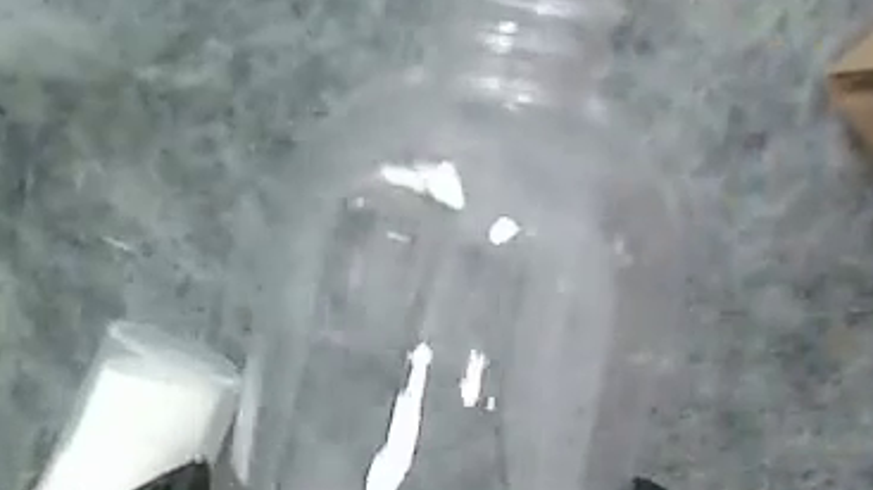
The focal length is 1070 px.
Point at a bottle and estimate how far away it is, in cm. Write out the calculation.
Location: (469, 293)
Opposite edges: (247, 383), (632, 456)
Apparent size = √((632 - 247)² + (456 - 383)²) = 392 px
True size ≈ 4.7 cm
Depth = focal length × true size / apparent size = 1070 × 4.7 / 392 = 12.8 cm
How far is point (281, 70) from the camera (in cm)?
13.0
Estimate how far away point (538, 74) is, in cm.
12.9
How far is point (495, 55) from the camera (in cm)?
12.9
